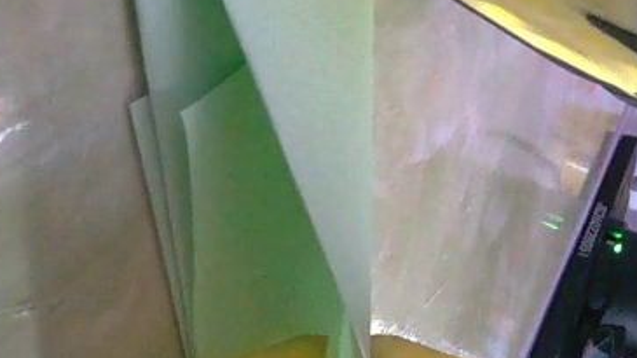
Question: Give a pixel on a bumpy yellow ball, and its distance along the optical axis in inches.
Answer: not found

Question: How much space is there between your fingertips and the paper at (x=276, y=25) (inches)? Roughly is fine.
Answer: 2

